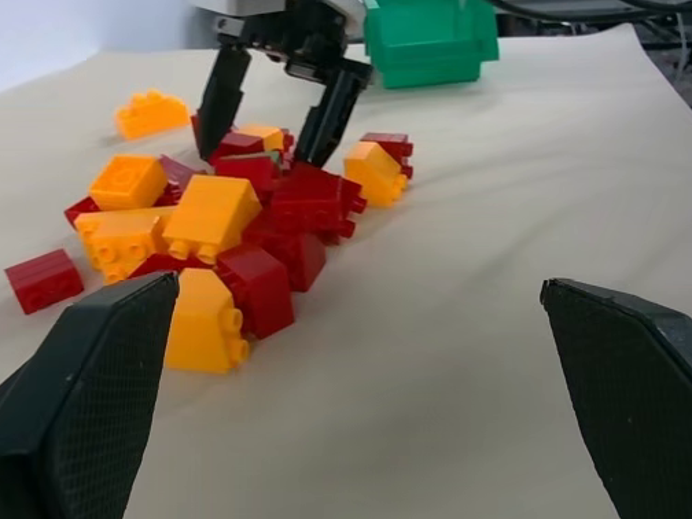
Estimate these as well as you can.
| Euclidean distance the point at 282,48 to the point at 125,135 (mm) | 236 |
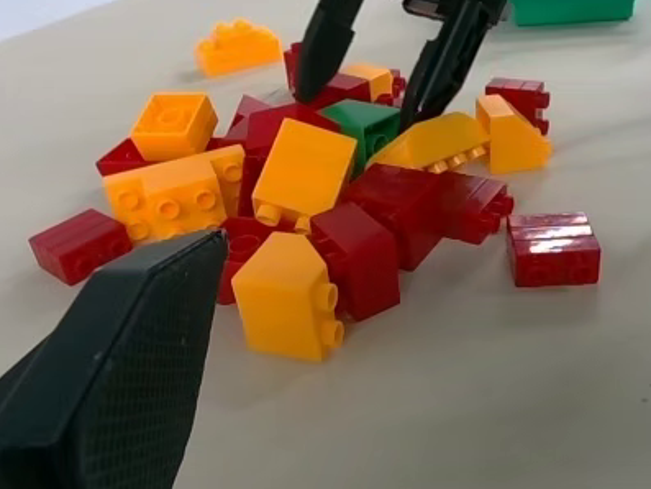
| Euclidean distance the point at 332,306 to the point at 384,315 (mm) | 30 |
